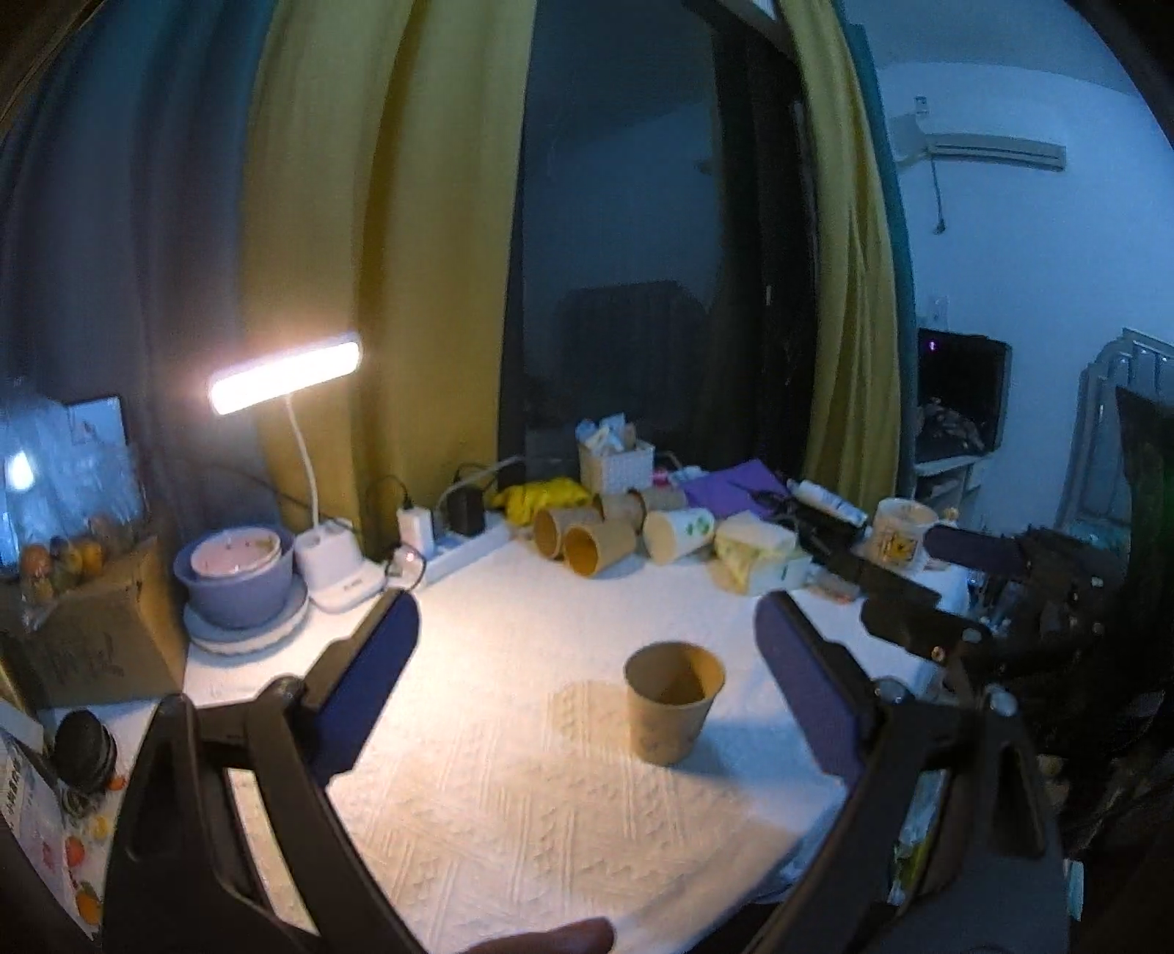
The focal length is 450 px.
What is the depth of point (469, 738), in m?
0.313
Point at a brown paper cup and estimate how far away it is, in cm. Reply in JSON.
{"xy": [674, 680], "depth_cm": 32.6}
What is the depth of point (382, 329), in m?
0.501
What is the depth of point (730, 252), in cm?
117.2
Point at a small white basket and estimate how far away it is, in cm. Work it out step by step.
Location: (617, 472)
Opposite edges: (580, 470), (653, 465)
Span in the image = √((653 − 580)² + (470 − 465)²) = 73 px
Physical span ≈ 11.6 cm
Distance = focal length × physical span ÷ span in the image = 450 × 11.6 ÷ 73 = 71.5 cm
